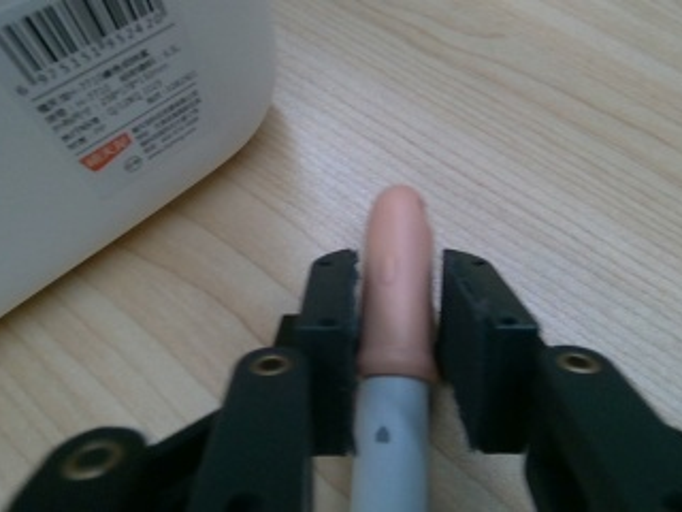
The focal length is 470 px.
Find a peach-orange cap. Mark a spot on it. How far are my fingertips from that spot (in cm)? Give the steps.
Where the fingertips would meet: at (396, 283), depth ~ 11.2 cm
Peach-orange cap: at (395, 331), depth ~ 8.5 cm
Forward = object depth - fingertip depth = 8.5 - 11.2 = -2.7 cm
Right of the fingertips ~ -0.2 cm
Down from the fingertips ~ 0.7 cm
Total distance = sqrt(forward**2 + right**2 + down**2) = sqrt((-2.7)**2 + (-0.2)**2 + 0.7**2) = 2.8 cm
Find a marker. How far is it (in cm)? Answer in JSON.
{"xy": [395, 365], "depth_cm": 8.2}
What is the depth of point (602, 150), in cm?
13.4
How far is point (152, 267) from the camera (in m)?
0.118
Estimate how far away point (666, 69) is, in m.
0.148
